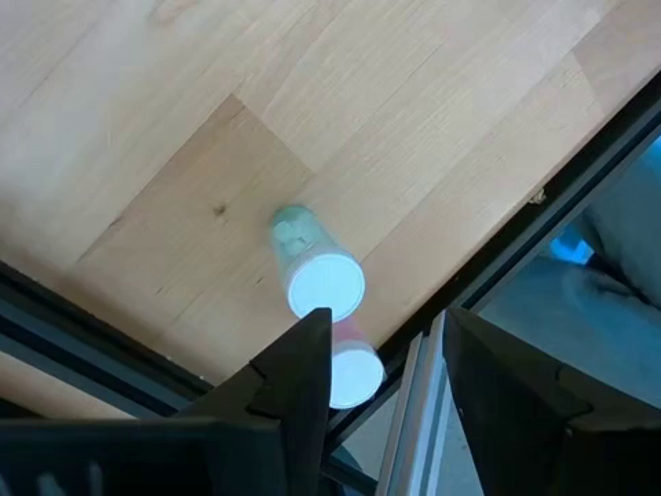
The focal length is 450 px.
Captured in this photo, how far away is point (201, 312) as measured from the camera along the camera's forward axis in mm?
206

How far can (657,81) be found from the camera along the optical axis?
0.741ft

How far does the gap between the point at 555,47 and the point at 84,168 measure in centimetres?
21.0

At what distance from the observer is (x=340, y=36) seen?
6.98 inches

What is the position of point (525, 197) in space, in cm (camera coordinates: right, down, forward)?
(10.2, -2.6, 23.1)

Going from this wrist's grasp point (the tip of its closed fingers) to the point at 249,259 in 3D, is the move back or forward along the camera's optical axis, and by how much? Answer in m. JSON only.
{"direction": "forward", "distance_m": 0.093}

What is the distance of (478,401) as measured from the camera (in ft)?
0.257

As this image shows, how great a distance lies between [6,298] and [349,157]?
143 mm

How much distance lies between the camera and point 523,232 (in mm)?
238

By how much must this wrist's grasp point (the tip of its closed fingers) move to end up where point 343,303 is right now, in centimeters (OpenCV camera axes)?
(-0.9, 0.0, 5.1)

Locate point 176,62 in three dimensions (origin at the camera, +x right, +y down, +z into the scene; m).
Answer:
(-0.057, -0.068, 0.166)

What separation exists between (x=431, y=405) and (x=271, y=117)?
0.497 feet

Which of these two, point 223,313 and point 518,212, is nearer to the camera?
point 223,313

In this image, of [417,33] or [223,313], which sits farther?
[223,313]

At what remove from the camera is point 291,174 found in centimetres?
19.3

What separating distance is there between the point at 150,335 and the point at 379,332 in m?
0.113

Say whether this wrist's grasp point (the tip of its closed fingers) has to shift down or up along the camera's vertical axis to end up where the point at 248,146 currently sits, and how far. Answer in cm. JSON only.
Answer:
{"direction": "up", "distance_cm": 6.2}

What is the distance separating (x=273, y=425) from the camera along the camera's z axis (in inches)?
2.25

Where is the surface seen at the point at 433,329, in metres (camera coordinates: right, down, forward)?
(0.055, 0.044, 0.238)

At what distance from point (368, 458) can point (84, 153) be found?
22.0 centimetres

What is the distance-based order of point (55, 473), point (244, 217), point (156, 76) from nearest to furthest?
point (55, 473) → point (156, 76) → point (244, 217)

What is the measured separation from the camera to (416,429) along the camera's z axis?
207 mm

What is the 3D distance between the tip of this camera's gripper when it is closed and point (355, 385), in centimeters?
6.5

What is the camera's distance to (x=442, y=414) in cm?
21.6

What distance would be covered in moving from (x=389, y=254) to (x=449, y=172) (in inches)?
1.93

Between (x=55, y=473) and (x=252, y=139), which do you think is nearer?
(x=55, y=473)

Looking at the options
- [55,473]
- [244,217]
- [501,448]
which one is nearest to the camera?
[55,473]
